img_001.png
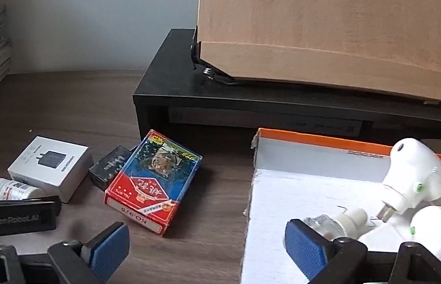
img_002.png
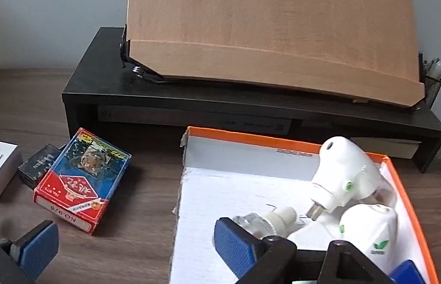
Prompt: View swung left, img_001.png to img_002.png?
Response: no

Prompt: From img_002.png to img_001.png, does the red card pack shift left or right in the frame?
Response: right

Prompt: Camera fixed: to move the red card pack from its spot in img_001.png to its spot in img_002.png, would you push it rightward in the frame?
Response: no

